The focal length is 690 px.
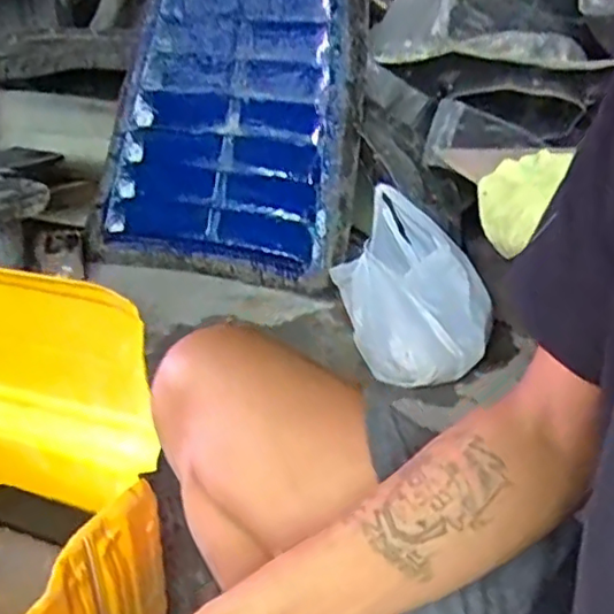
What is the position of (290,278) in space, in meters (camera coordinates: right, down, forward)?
(-0.039, -0.065, 1.629)

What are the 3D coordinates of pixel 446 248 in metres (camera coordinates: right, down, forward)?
(0.265, -0.109, 1.319)

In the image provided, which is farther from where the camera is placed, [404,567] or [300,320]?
[300,320]

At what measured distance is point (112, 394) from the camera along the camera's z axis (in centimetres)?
73.9

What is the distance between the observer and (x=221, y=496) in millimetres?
480

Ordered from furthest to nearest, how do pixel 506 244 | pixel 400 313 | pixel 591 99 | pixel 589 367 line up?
pixel 591 99, pixel 400 313, pixel 506 244, pixel 589 367

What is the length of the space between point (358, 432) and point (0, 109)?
207.6 centimetres

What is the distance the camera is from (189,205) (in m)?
1.75

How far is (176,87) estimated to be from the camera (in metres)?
1.75

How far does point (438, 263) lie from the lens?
4.473ft

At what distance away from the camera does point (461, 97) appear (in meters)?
1.52

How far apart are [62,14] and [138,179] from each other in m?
0.57

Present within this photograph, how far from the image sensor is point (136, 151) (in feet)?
5.81

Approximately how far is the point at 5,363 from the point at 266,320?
803 mm

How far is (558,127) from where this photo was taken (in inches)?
64.99

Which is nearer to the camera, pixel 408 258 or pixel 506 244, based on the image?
pixel 506 244

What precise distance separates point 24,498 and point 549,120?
4.585 ft

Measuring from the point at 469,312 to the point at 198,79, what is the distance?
911 mm

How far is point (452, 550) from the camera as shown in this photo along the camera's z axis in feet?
1.27

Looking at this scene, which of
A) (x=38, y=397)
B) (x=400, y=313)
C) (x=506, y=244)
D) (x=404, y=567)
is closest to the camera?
(x=404, y=567)

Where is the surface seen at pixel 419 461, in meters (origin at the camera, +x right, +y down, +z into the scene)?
(0.067, 0.093, 0.412)

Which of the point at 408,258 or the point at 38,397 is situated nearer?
the point at 38,397

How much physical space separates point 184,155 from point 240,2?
382mm
